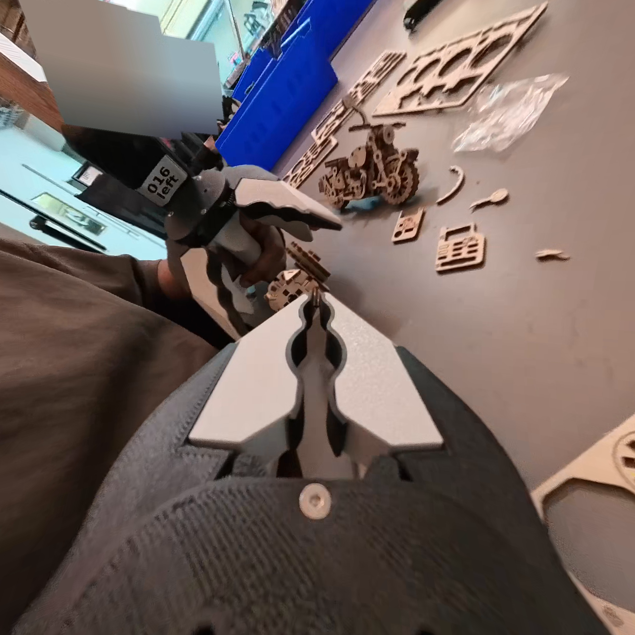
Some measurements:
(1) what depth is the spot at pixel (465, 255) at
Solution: 167 mm, roughly.
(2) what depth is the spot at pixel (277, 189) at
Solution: 200 mm, roughly.
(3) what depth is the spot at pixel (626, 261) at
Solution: 116 mm, roughly.
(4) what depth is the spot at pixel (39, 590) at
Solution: 135 mm, roughly.
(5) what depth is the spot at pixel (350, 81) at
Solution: 494 mm, roughly.
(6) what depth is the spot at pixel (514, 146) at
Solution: 183 mm, roughly.
